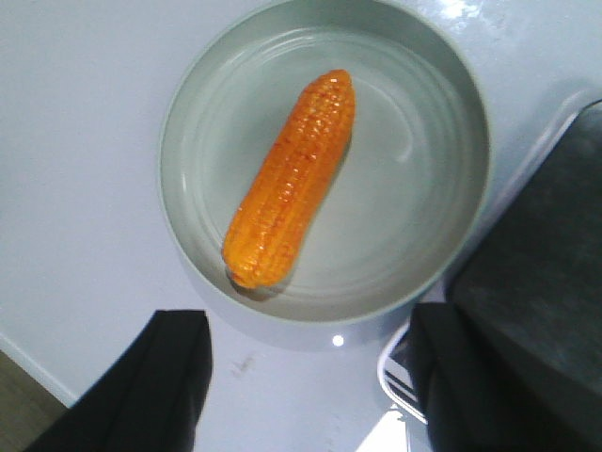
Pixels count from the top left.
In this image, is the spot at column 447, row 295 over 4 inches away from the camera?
yes
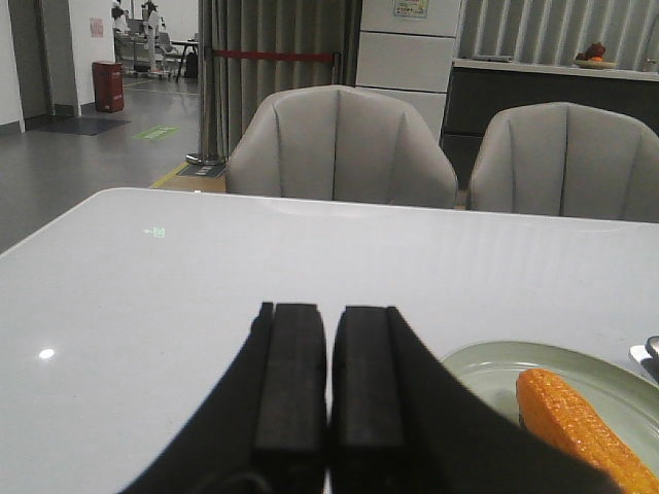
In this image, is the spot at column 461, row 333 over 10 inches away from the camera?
yes
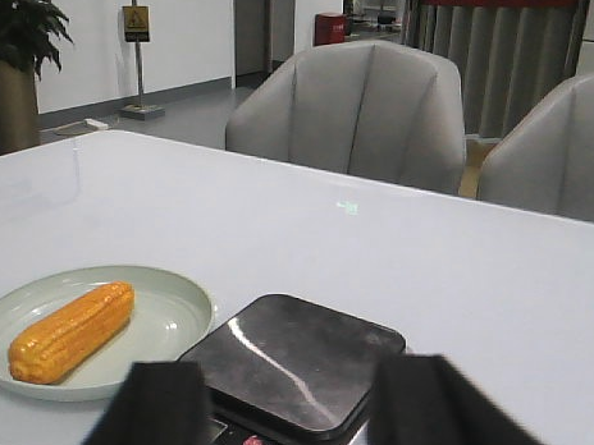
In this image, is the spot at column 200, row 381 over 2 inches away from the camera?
yes
